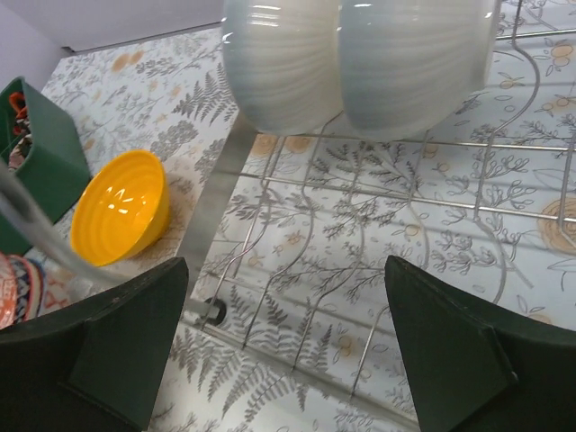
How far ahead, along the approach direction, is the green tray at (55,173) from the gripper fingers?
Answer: 241 mm
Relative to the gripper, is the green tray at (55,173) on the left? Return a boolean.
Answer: true
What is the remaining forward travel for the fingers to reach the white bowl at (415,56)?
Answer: 84 mm
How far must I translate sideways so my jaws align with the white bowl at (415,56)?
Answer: right: 61 mm
